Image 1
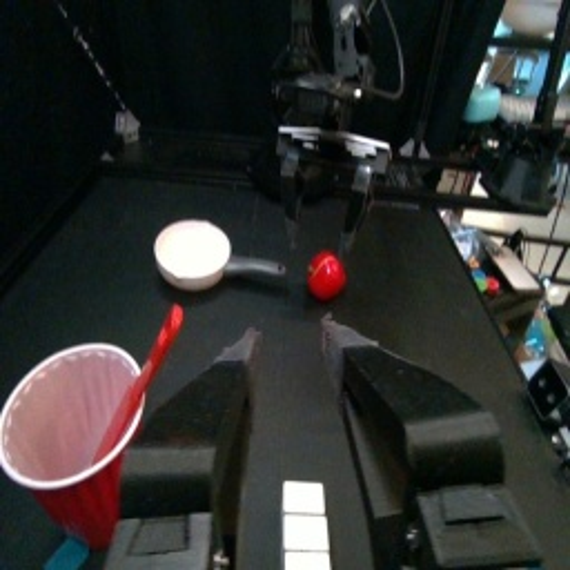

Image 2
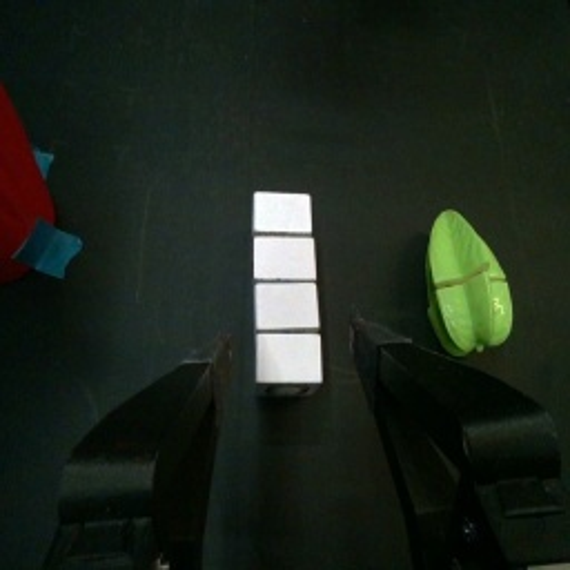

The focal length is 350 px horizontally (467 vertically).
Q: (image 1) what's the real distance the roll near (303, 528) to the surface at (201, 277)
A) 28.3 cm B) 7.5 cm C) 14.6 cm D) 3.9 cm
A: A
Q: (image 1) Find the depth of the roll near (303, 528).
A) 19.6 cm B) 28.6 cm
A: B
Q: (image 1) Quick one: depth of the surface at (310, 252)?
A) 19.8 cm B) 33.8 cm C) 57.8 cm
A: C
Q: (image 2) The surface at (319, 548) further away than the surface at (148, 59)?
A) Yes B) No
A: B
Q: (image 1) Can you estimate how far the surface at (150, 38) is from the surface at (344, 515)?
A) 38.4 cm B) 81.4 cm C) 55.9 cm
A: B
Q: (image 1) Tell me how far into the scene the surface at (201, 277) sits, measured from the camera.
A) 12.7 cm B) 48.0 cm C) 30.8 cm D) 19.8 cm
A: B
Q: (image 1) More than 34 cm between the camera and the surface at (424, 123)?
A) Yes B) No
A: A
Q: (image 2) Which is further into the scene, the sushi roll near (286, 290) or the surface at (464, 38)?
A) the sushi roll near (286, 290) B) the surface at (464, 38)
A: B
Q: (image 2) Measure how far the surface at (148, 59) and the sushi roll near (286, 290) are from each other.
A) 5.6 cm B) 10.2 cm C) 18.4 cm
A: C
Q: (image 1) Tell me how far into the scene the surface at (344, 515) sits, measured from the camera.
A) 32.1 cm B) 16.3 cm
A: A
